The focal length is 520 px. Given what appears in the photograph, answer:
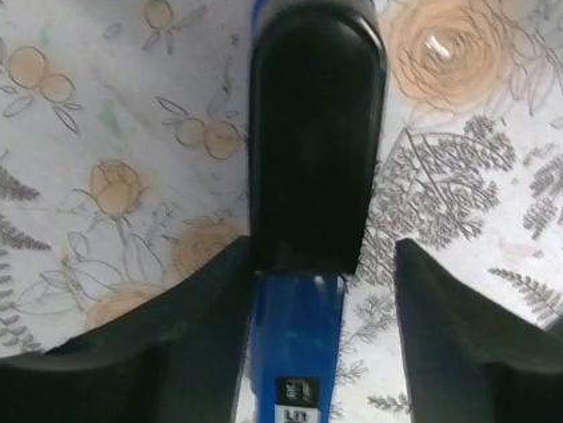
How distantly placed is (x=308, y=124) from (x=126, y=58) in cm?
8.3

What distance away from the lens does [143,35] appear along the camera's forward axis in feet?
0.513

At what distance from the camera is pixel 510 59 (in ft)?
0.509

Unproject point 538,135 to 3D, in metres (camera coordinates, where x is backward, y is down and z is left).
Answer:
(-0.165, -0.025, -0.086)

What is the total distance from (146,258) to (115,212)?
19mm

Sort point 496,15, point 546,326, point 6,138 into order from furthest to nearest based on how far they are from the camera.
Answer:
point 546,326
point 6,138
point 496,15

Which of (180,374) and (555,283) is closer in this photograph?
(180,374)

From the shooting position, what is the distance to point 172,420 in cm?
8.0

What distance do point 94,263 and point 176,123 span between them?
0.059 metres

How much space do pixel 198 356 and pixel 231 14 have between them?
4.07 inches

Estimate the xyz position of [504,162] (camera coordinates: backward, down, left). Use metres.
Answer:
(-0.169, -0.017, -0.076)

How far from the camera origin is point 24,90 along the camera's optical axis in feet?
0.538

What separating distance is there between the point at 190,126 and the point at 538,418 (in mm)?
138

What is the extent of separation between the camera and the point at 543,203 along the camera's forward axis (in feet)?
0.571

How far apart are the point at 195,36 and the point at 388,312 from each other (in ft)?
0.386

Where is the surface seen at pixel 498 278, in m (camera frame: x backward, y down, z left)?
(-0.186, 0.025, -0.080)

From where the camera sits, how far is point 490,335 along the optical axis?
78 mm

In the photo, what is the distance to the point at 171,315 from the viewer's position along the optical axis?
0.093m

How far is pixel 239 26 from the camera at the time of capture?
0.154 meters

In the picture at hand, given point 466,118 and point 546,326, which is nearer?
point 466,118

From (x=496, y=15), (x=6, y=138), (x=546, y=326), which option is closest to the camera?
(x=496, y=15)

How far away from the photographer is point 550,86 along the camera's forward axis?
15.8cm
